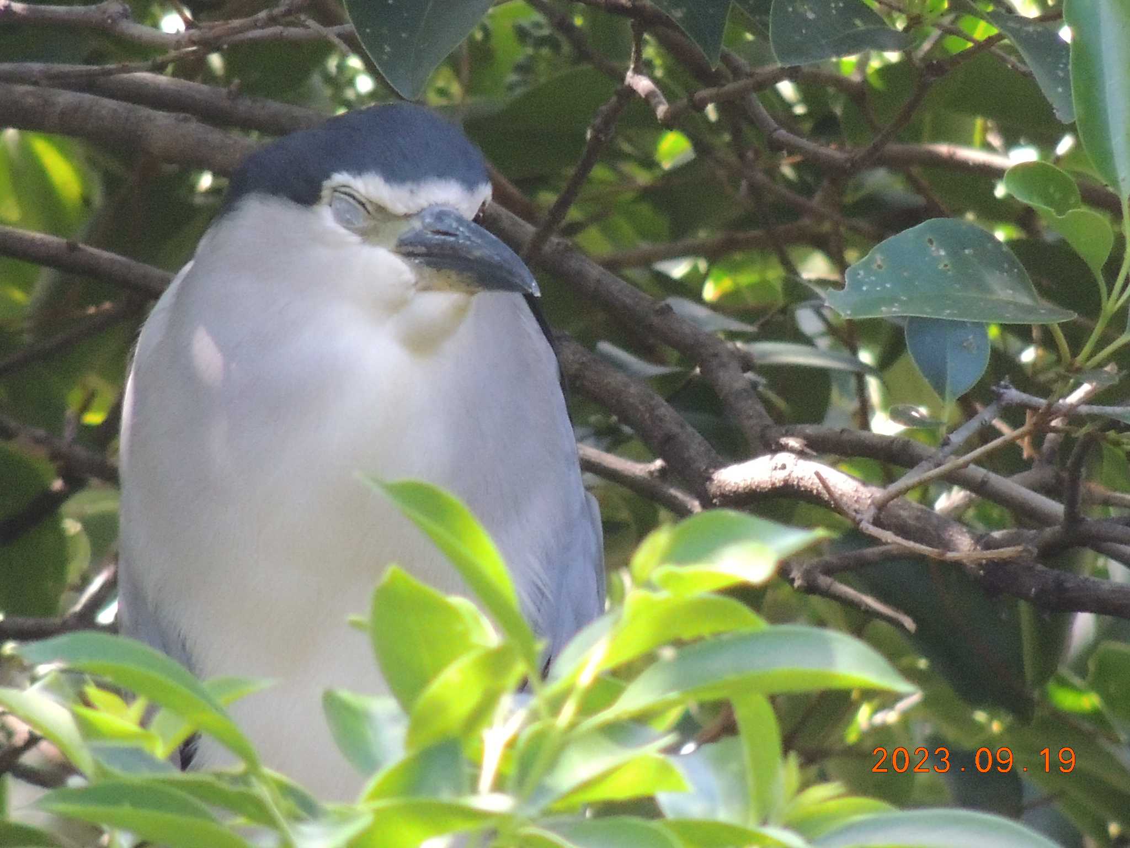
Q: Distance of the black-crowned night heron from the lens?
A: 69.9 centimetres
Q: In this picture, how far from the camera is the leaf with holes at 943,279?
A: 62.3 centimetres
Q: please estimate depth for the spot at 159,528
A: 71.3 centimetres
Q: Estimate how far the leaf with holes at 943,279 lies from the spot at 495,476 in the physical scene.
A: 17.4 centimetres
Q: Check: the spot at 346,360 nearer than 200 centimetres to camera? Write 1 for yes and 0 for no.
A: 1
